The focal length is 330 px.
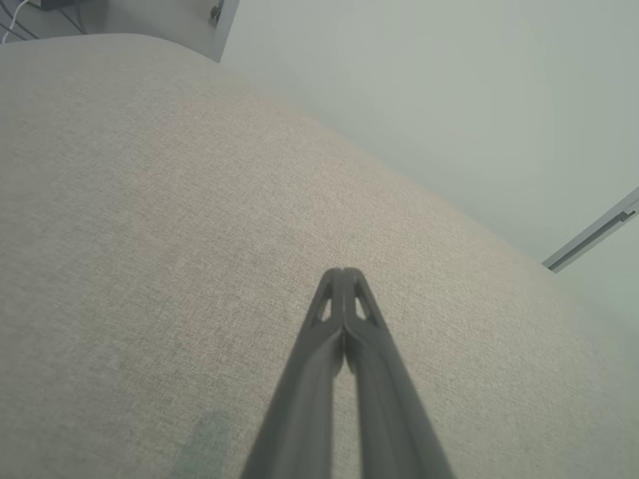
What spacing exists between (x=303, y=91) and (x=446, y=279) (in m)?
0.553

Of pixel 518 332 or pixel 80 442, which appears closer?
pixel 80 442

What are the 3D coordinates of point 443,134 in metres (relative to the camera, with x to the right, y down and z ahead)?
(0.267, -0.228, 0.687)

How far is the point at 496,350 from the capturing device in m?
0.270

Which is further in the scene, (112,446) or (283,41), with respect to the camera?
(283,41)

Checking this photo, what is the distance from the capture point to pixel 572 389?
284 millimetres

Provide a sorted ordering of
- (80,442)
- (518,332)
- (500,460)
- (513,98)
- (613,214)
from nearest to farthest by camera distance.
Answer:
1. (80,442)
2. (500,460)
3. (518,332)
4. (513,98)
5. (613,214)

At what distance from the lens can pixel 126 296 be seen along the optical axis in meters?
0.175

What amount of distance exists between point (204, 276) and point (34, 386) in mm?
87

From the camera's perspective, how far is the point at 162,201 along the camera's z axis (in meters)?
0.222

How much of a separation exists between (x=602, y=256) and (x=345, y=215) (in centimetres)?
85.0

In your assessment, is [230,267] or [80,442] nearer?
[80,442]

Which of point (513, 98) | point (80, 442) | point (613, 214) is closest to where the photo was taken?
point (80, 442)

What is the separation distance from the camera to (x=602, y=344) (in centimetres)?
38.7

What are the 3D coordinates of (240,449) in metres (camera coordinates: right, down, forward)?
(-0.037, 0.098, 0.157)

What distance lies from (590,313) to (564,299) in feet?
0.210

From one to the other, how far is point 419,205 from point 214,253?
0.276 metres

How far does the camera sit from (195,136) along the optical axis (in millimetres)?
286

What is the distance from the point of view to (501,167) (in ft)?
2.304

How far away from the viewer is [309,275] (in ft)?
0.766

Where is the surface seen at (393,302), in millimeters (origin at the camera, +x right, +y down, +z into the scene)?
(57, 49, 253)

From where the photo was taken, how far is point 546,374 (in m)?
0.280

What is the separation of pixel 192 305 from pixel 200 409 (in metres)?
0.053
